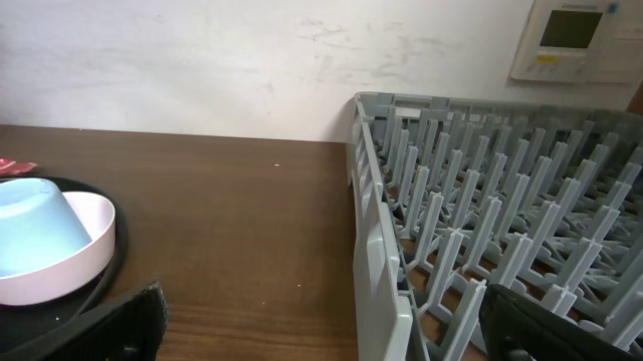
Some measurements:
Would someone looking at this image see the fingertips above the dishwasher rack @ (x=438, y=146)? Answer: no
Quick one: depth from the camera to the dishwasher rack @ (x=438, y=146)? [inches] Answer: 19
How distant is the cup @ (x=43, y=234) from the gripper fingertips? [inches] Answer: 11
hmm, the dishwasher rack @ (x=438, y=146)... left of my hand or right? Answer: right
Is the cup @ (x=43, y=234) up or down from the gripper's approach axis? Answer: down
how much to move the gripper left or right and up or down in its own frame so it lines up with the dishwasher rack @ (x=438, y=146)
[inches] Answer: right 7, down 3
